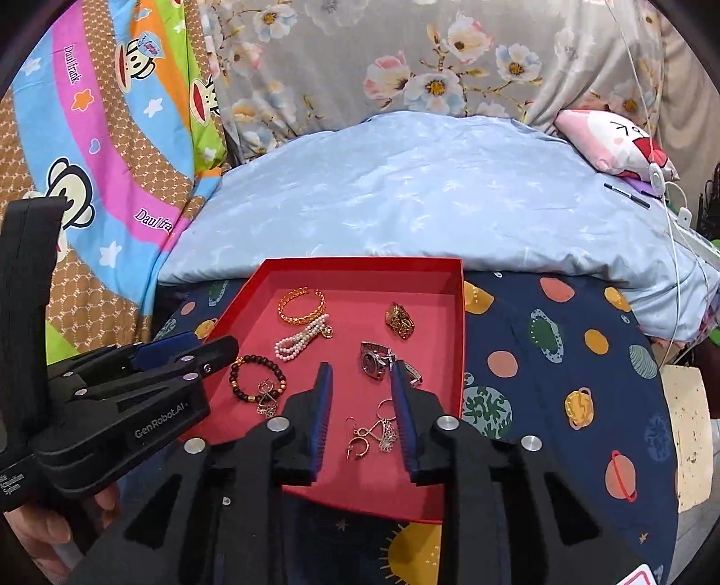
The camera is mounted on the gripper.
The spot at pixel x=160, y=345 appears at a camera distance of 151mm.
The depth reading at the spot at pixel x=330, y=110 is 869mm.
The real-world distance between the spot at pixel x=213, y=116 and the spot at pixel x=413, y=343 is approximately 1008mm.
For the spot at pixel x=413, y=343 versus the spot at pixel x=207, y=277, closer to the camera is the spot at pixel x=413, y=343.
